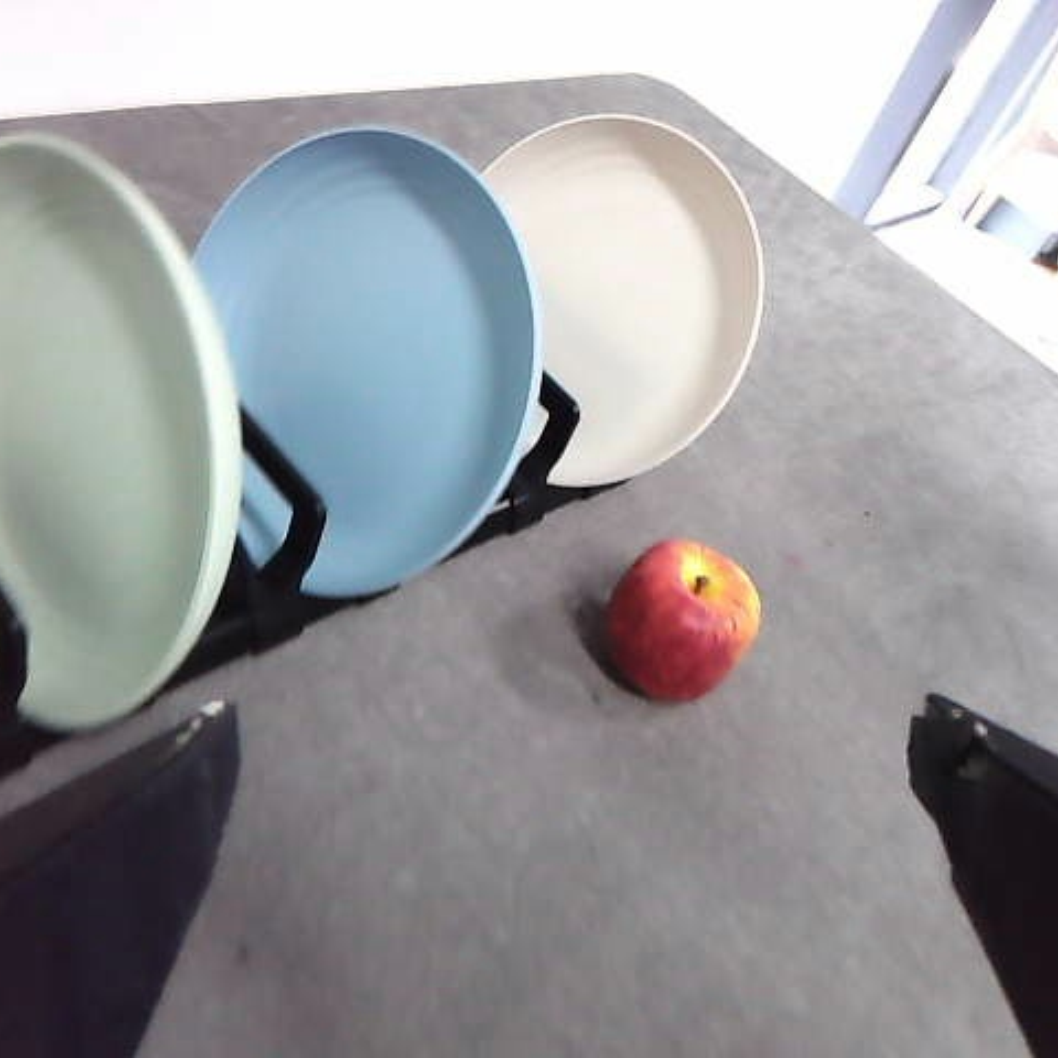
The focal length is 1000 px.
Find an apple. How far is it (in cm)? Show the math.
Pixel: (684, 607)
Opposite edges: (628, 678), (732, 560)
Size in the image = √((732 - 628)² + (678 - 560)²) = 157 px
Real size ≈ 7.6 cm
Depth = focal length · real size / size in the image = 1000 · 7.6 / 157 = 48.4 cm
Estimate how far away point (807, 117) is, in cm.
141.8
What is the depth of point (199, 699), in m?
0.427
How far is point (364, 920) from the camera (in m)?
0.386
